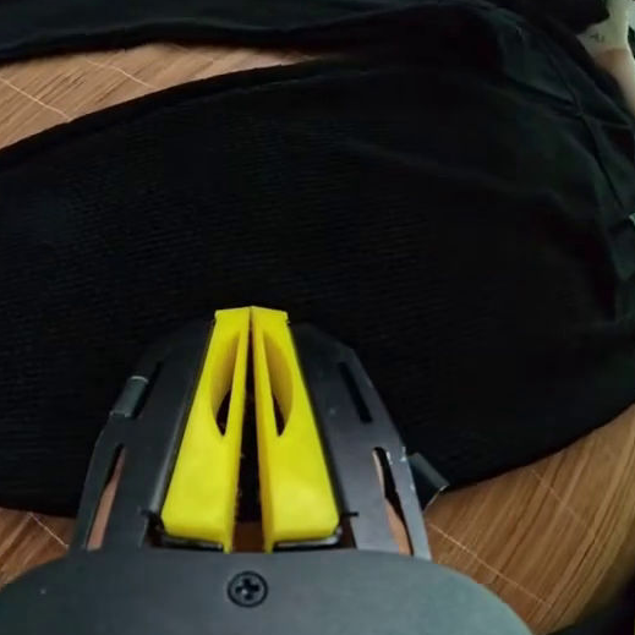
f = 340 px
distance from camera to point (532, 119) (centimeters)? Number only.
43.8
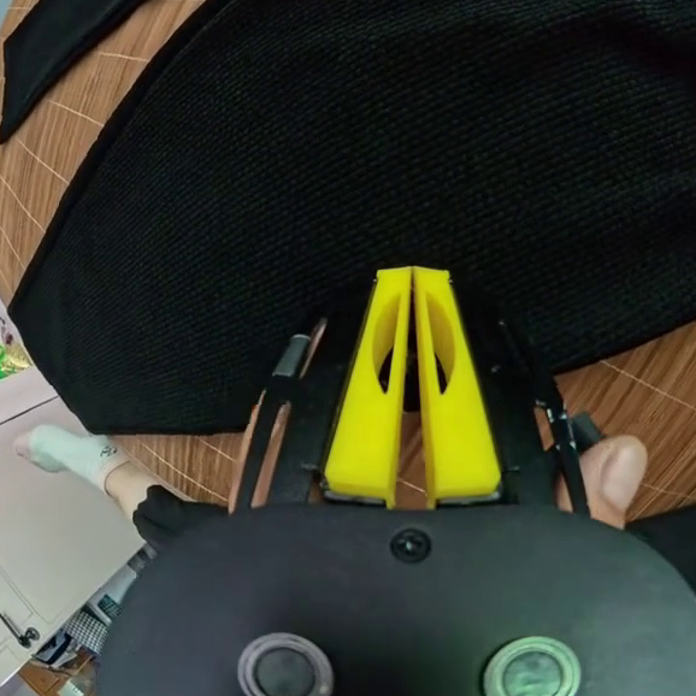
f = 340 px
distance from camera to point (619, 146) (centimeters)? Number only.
16.6
